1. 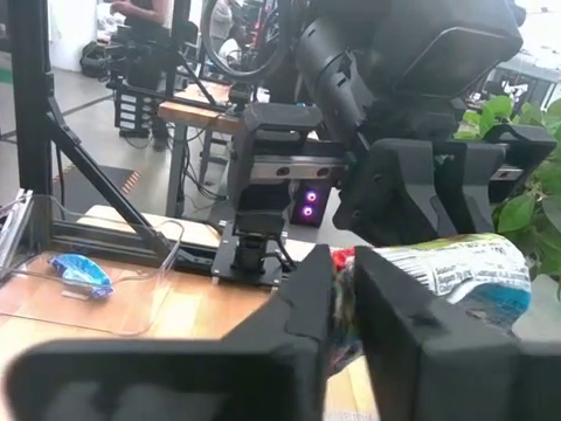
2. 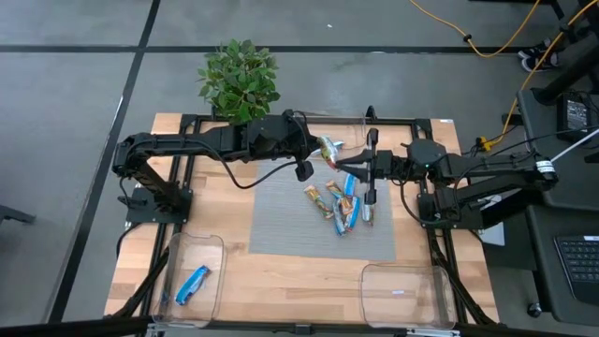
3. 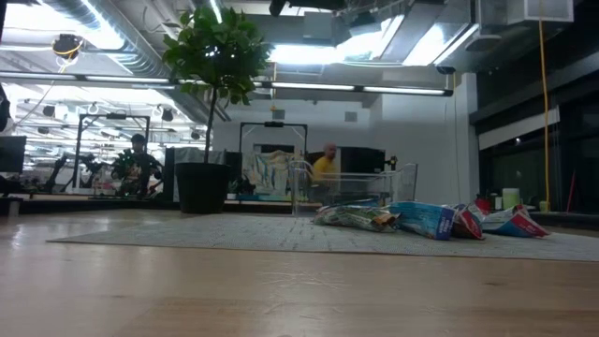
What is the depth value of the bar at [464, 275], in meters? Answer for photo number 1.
About 0.117 meters from the camera.

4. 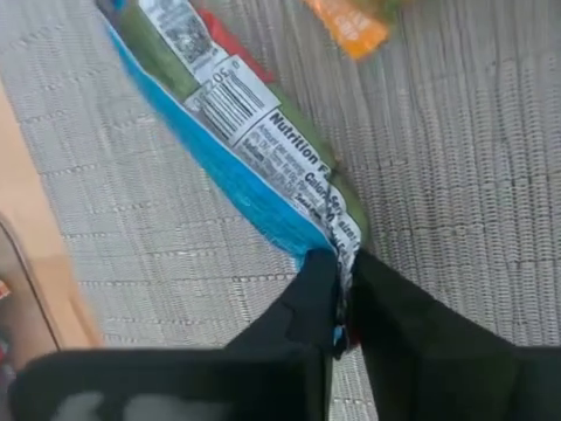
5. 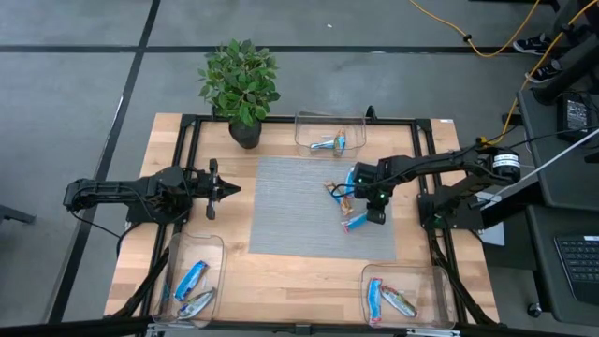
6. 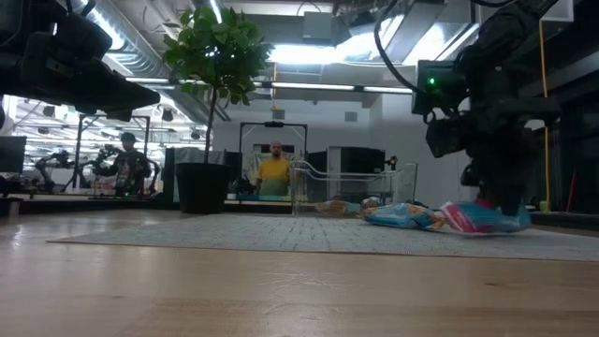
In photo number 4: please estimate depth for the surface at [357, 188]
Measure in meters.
Around 0.115 meters.

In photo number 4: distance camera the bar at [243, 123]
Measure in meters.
The camera is 0.103 meters from the bar at [243, 123].

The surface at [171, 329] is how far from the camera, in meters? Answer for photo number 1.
0.561 meters, roughly.

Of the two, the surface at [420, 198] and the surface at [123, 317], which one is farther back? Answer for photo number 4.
The surface at [123, 317] lies farther out.

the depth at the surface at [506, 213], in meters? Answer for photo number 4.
About 0.098 meters from the camera.

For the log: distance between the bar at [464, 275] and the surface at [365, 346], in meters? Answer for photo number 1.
~0.046 meters

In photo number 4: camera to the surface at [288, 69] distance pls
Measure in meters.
The depth is 0.114 meters.

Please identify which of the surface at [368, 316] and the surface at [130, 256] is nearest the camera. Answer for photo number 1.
the surface at [368, 316]

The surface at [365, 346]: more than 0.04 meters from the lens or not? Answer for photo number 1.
yes

